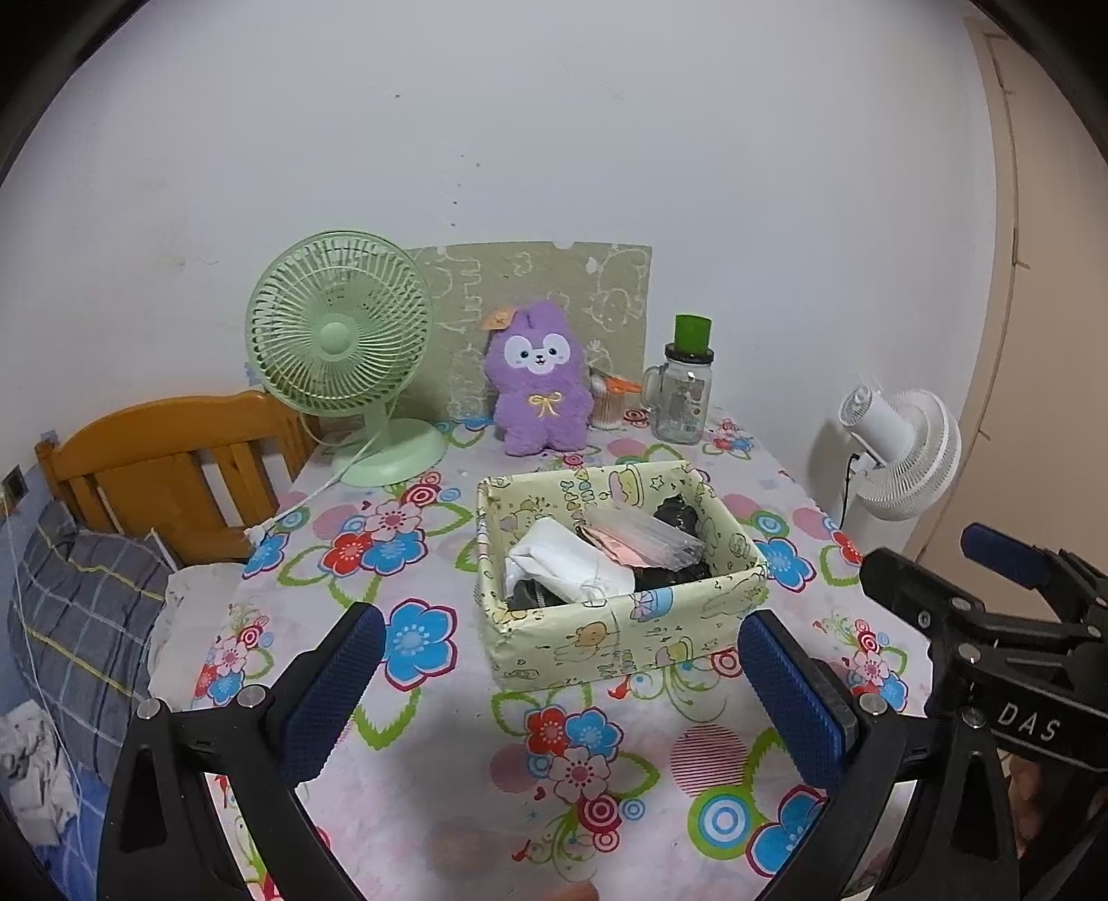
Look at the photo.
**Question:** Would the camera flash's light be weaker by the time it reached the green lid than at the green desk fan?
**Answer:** yes

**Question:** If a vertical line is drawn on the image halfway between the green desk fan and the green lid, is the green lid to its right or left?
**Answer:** right

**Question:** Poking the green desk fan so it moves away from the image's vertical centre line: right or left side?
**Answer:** right

